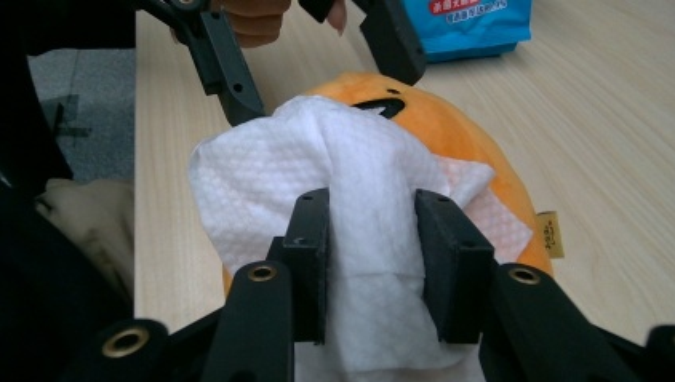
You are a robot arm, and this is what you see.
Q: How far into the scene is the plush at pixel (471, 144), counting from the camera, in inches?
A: 4.5
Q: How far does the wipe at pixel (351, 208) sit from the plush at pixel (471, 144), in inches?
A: 2.1
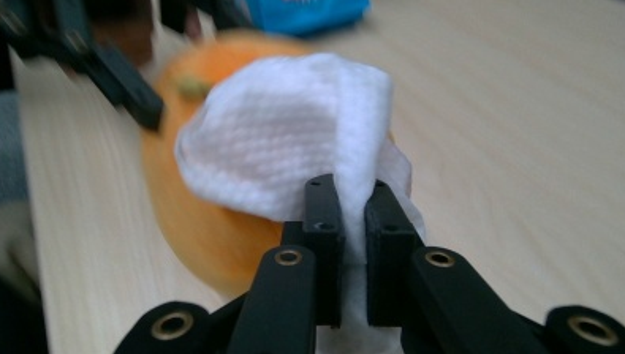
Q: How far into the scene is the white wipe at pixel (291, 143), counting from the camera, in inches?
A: 4.1
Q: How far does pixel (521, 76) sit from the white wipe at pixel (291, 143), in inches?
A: 11.3
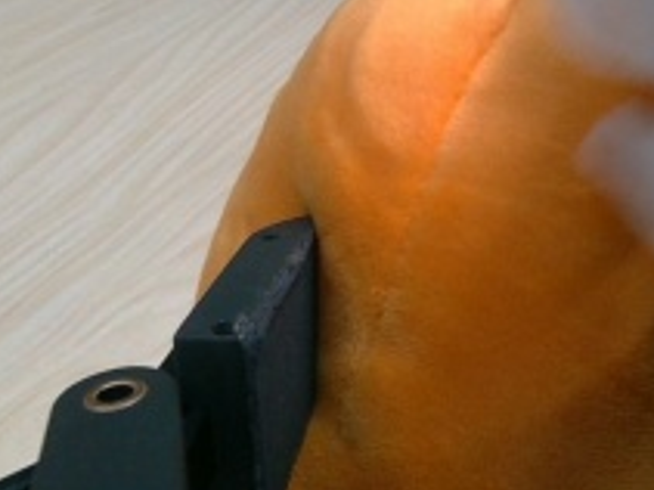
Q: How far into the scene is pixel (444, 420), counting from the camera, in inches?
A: 3.2
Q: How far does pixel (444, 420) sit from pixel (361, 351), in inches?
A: 0.5
